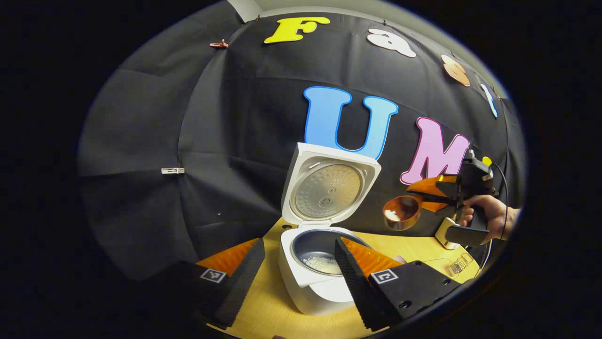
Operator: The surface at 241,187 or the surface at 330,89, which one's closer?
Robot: The surface at 330,89 is nearer.
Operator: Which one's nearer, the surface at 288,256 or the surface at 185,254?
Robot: That would be the surface at 288,256.
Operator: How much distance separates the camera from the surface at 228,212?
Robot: Maybe 65.4cm.
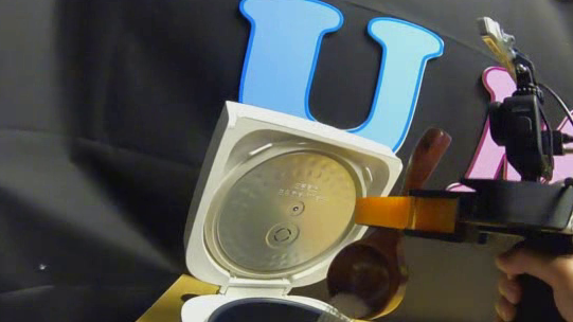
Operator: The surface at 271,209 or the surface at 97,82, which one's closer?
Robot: The surface at 271,209 is nearer.
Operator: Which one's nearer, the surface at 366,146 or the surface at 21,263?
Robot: That would be the surface at 366,146.
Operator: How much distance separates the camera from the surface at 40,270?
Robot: Maybe 54.2cm.
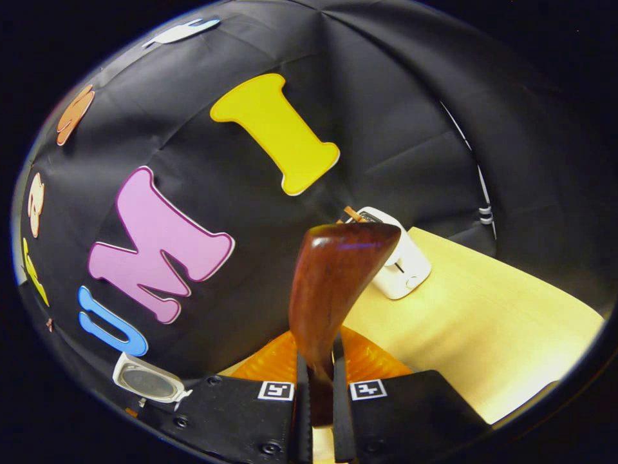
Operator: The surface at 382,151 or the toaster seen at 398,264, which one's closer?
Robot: The toaster seen at 398,264 is nearer.
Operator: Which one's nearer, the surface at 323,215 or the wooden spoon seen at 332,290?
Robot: That would be the wooden spoon seen at 332,290.
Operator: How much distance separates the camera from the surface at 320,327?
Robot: Maybe 7.6cm.
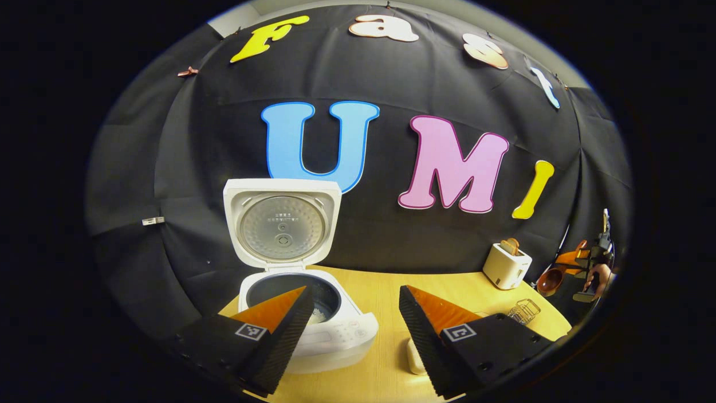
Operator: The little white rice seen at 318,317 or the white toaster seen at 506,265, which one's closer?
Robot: The little white rice is nearer.
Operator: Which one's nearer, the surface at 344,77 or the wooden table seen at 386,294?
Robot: That would be the surface at 344,77.
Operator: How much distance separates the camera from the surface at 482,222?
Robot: Maybe 54.1cm.
